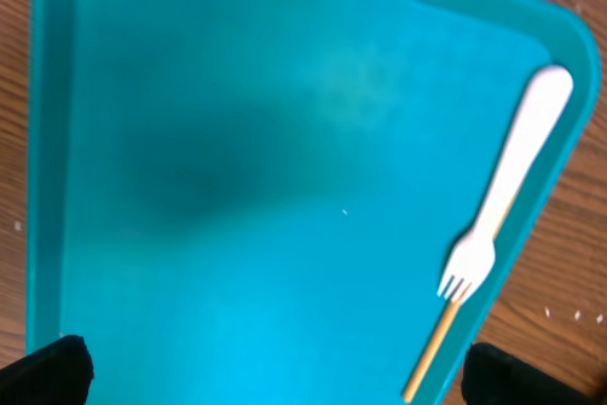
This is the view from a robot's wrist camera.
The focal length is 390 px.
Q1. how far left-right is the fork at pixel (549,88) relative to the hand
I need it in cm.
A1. right: 15.4

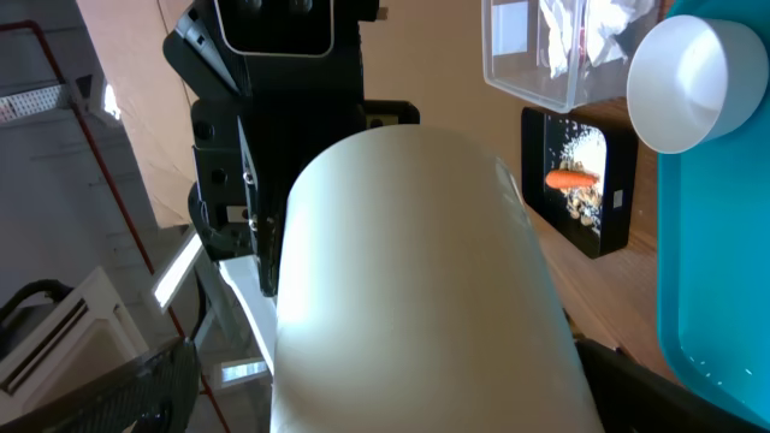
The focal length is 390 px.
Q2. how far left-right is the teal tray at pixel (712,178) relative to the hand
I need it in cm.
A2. right: 31.8

